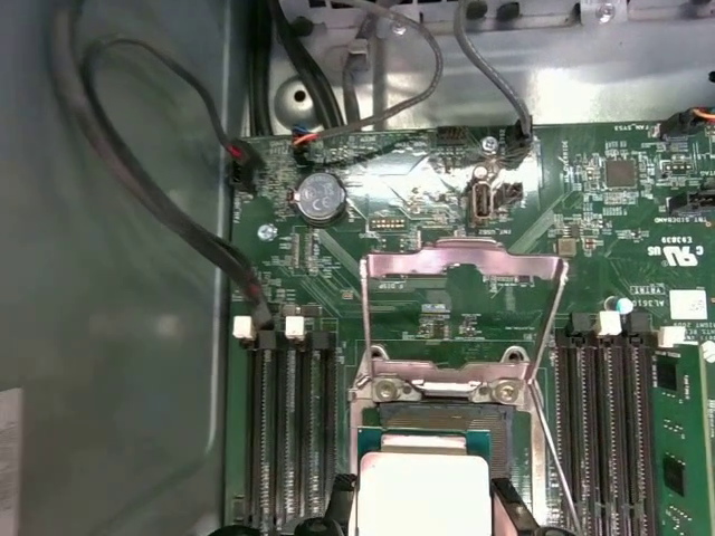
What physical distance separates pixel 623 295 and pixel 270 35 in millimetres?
201

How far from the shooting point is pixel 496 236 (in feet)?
0.596

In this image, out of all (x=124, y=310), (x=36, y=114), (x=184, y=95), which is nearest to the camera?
(x=36, y=114)

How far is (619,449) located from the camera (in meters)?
0.165

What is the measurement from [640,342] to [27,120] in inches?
7.61

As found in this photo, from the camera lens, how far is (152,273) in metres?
0.139

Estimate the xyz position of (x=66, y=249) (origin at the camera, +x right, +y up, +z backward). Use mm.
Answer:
(-68, 5, -102)

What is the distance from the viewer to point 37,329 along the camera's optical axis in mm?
94

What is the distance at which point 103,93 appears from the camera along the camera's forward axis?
0.374 ft

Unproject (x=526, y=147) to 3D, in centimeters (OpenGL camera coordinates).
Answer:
(6.9, 5.1, -18.1)

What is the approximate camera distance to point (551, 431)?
6.67 inches

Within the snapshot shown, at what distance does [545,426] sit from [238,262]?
130mm

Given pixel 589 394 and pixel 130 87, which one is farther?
pixel 589 394

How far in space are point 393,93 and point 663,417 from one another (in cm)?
17.2

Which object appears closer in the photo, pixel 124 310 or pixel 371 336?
pixel 124 310

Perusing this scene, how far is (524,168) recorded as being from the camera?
0.601 feet

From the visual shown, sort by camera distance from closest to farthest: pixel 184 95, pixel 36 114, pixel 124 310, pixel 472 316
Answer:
pixel 36 114, pixel 124 310, pixel 184 95, pixel 472 316

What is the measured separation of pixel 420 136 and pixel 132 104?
0.111 metres

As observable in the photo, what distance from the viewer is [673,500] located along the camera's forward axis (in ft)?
0.499

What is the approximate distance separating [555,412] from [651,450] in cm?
3.5

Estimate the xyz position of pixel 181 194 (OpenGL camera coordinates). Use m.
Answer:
(-0.062, 0.027, -0.157)

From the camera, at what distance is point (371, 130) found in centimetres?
20.6

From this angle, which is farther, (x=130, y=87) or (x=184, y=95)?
(x=184, y=95)
